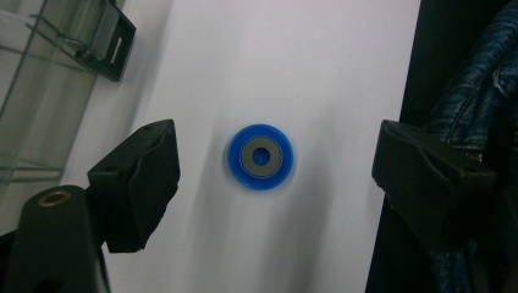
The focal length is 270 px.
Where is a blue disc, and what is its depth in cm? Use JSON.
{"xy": [259, 153], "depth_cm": 12.1}
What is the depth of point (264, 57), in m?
0.131
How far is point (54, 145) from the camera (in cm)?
10.5
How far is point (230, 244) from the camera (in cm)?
12.0
